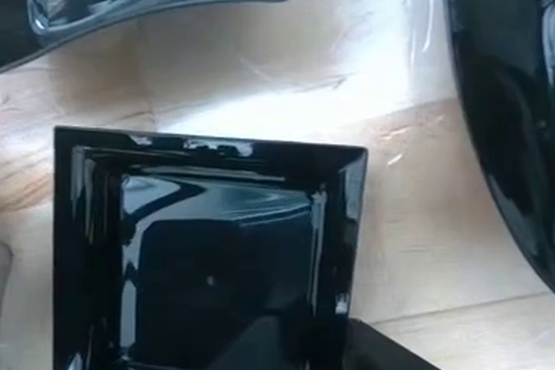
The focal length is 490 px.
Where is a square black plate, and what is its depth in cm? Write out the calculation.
Position in the image: (205, 223)
Edges: (55, 274), (348, 303)
Size in pixels = √((348 − 55)² + (303 − 274)²) = 294 px
Real size ≈ 6.3 cm
Depth = focal length × real size ÷ size in pixels = 490 × 6.3 ÷ 294 = 10.5 cm
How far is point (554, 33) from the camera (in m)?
0.09
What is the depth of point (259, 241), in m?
0.11
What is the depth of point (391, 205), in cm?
10.3
